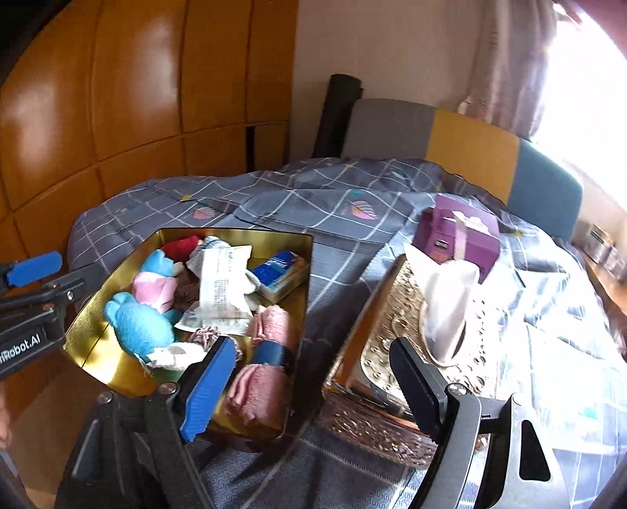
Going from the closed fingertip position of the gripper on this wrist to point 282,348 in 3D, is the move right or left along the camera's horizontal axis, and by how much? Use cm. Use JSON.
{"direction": "left", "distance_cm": 2.8}

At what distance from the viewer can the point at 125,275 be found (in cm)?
28.6

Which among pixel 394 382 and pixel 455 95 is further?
pixel 455 95

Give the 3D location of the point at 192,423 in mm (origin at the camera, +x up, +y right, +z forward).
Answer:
(-49, -39, 61)

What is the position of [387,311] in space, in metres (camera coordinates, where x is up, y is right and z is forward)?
(-0.027, 0.053, 0.164)

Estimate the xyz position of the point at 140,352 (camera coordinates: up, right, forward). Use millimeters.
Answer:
(-75, -164, 177)

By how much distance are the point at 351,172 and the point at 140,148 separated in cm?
79.6

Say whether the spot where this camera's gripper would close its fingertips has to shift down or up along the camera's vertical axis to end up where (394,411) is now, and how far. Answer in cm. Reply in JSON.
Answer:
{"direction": "down", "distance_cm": 4.0}

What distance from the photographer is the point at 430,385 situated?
7.3 cm

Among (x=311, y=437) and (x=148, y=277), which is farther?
(x=148, y=277)

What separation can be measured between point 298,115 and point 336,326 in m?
1.458

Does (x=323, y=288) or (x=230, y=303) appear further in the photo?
(x=323, y=288)

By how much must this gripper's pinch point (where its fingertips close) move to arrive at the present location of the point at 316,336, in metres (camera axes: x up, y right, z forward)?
(-0.034, 0.004, 0.137)

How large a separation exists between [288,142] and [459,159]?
3.429 ft

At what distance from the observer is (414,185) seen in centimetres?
67.7

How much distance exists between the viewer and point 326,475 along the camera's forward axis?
0.148 meters

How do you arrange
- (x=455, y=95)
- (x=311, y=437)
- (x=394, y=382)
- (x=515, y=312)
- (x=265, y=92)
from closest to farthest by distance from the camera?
(x=394, y=382)
(x=311, y=437)
(x=515, y=312)
(x=455, y=95)
(x=265, y=92)

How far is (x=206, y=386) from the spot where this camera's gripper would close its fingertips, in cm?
6.6

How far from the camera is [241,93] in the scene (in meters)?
0.914

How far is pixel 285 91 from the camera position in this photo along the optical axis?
1149mm

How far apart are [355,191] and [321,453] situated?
0.522 meters

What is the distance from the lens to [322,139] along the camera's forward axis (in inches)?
42.41

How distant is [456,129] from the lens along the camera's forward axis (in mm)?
706

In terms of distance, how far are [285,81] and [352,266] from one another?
1.378 m

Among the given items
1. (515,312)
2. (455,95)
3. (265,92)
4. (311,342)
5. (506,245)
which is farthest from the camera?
(265,92)

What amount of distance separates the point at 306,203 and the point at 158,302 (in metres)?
0.391

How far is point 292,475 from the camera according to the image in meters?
0.147
